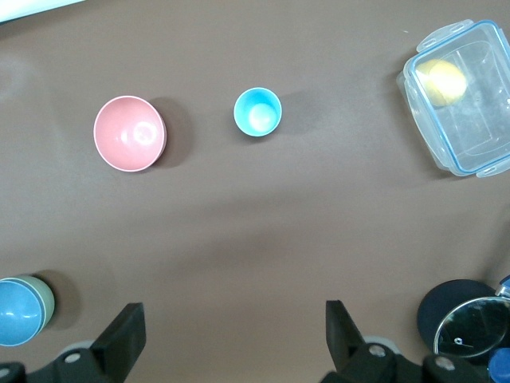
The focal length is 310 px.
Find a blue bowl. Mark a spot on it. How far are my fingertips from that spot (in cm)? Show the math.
Where the fingertips would meet: pixel (236, 305), depth ≈ 16.4 cm
Blue bowl: pixel (16, 313), depth ≈ 64.5 cm
Forward = object depth - fingertip depth = 64.5 - 16.4 = 48.1 cm
Right of the fingertips ≈ -49.7 cm
Down from the fingertips ≈ 19.4 cm
Total distance = sqrt(forward^2 + right^2 + down^2) = sqrt(48.1^2 + (-49.7)^2 + 19.4^2) = 71.8 cm
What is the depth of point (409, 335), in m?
0.586
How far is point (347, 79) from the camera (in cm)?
54.5
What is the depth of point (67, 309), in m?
0.670
